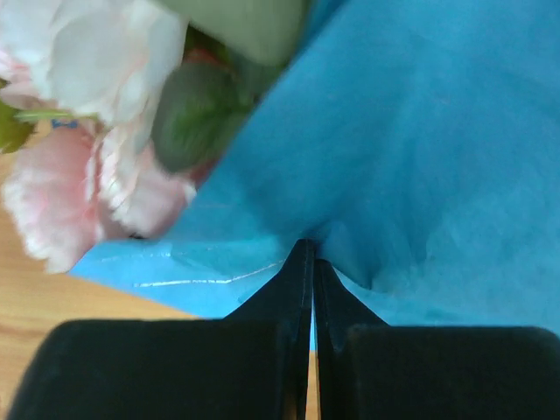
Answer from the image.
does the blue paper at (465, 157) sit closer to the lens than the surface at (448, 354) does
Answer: Nope
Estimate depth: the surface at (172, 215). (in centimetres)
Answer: Approximately 14.2cm
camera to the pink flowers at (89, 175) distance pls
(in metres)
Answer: Approximately 0.140m
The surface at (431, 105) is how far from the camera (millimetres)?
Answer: Approximately 129mm
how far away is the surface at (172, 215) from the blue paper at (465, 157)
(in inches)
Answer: Approximately 4.3in
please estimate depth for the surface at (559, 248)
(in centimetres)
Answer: Approximately 13.4cm
